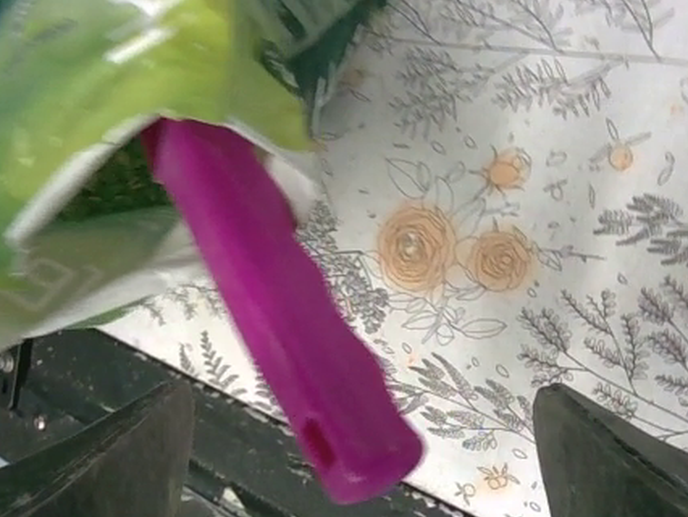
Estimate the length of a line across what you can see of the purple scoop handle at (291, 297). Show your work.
Actual size ≈ 2.6 cm
Opposite edges: (238, 327), (325, 278)
Size in the image = √((325 − 238)² + (327 − 278)²) = 100 px
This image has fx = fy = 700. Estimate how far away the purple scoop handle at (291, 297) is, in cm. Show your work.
Depth = focal length × actual size / size in the image = 700 × 2.6 / 100 = 18.2 cm
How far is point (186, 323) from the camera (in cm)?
40.2
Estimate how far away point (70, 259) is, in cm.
20.1
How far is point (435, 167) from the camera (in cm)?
31.9
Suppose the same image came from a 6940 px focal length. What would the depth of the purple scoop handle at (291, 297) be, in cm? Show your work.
Depth = focal length × actual size / size in the image = 6940 × 2.6 / 100 = 180.4 cm
